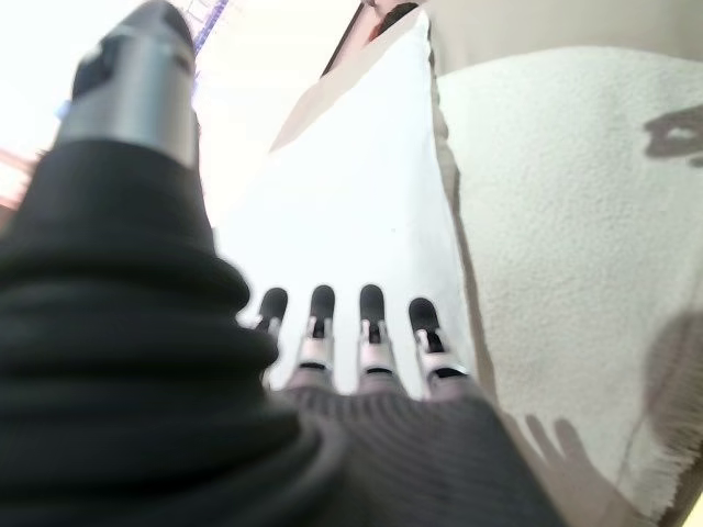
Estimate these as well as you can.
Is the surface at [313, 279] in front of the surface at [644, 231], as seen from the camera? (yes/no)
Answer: No
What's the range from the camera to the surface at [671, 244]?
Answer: 33.0cm
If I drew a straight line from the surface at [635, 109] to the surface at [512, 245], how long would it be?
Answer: 19.0cm
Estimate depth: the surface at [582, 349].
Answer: 34.7cm
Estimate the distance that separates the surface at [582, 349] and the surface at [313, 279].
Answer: 36.3cm
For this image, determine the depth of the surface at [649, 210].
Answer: 33.6cm
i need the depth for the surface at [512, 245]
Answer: 38.9cm
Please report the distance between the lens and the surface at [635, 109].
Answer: 35.1cm
